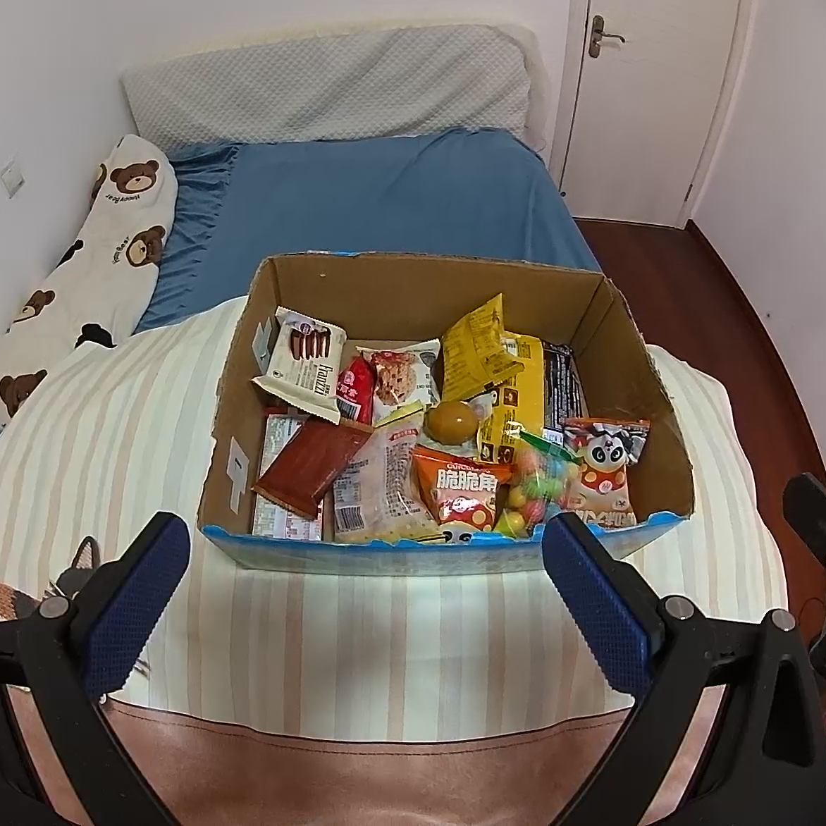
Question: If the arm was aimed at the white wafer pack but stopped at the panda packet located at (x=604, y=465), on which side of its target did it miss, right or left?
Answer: Right

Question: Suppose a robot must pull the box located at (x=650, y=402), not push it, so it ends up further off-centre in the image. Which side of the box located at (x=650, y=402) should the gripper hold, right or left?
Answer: Right

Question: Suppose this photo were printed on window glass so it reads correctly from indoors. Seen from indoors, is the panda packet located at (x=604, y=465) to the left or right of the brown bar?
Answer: Right

